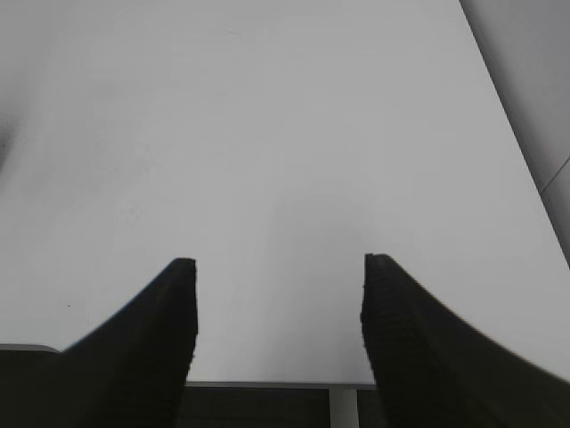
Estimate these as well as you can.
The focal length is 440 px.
What's the distance to pixel (467, 17) from the camera position in millimeters?
642 millimeters
Measure pixel (32, 78) to pixel (276, 302), straight line. [millimeters]
392 millimeters
I need to know: is pixel (32, 78) nearer the camera than pixel (499, 390) is? Reply YES or NO.
NO
If you stretched a string from pixel (531, 253) straight to pixel (499, 390), how long would it be in millimeters?
379 millimeters
What's the range from the camera to pixel (66, 237) in millimeters?
391 millimeters
